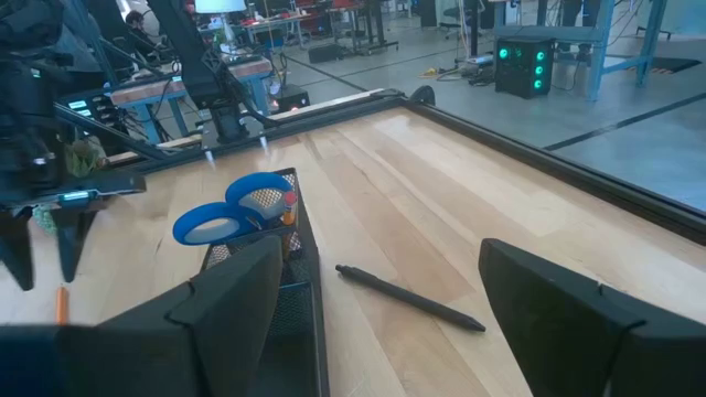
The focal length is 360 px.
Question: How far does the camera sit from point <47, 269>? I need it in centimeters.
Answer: About 44.7 centimeters

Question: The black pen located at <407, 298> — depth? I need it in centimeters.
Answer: About 30.6 centimeters

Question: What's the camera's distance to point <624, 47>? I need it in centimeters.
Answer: About 325.9 centimeters

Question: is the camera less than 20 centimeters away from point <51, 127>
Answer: No

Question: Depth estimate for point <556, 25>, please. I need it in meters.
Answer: About 3.179 meters

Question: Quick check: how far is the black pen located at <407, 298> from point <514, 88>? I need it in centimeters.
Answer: About 345.9 centimeters

